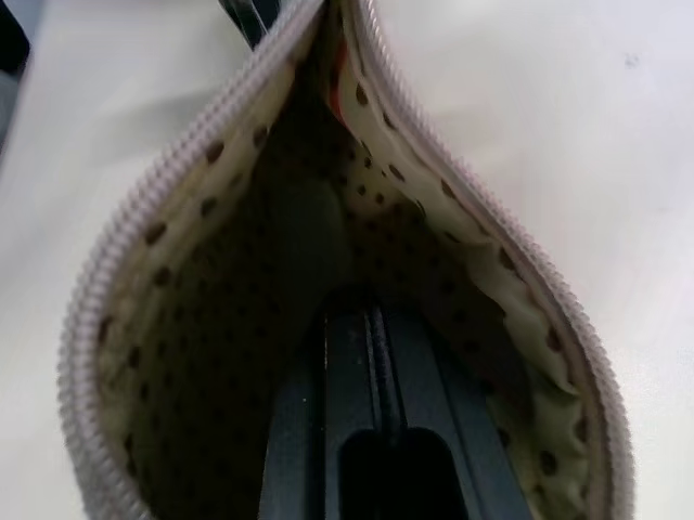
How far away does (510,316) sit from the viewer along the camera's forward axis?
68 mm

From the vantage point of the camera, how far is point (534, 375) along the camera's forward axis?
0.227 ft

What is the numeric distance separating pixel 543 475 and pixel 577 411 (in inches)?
0.58

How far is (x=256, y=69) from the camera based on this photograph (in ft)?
0.20

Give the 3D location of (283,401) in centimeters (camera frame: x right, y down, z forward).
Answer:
(-0.8, 2.0, 6.1)

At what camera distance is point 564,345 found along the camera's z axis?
0.06m

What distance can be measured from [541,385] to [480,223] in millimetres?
28

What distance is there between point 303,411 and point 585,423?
0.04 meters

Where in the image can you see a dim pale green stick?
[309,232]

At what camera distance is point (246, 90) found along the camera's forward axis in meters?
0.06

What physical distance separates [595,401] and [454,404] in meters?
0.02

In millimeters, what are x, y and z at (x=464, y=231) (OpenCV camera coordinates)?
(20, -5, 69)

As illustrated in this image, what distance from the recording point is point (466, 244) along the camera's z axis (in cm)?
7.0

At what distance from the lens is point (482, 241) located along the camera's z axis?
66 millimetres

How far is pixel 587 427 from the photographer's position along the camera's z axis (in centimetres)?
6.1
